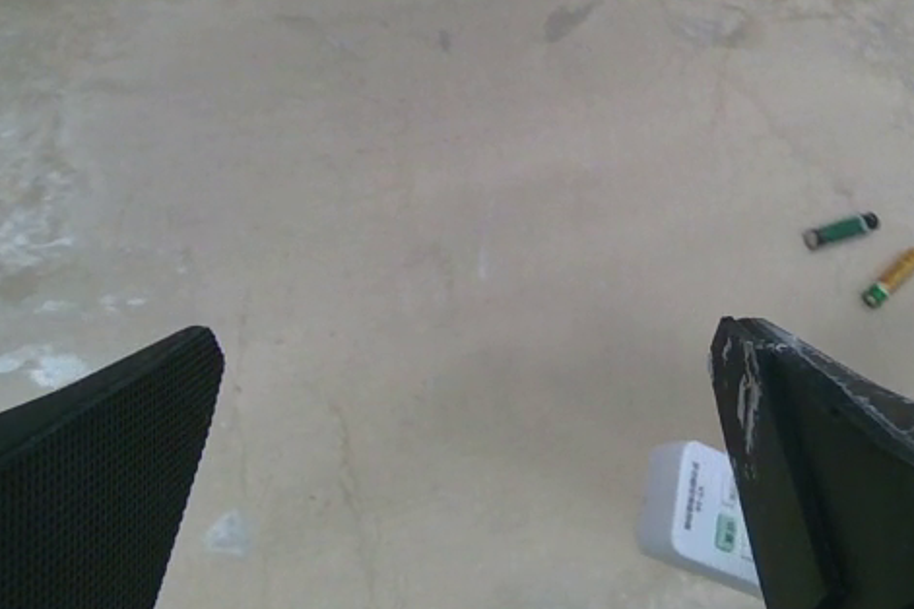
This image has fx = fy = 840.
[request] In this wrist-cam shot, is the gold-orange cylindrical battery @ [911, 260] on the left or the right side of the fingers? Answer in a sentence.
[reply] In the photo, the gold-orange cylindrical battery @ [911, 260] is found to the right of the gripper.
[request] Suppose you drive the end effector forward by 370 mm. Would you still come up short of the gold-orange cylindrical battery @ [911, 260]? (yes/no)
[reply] No.
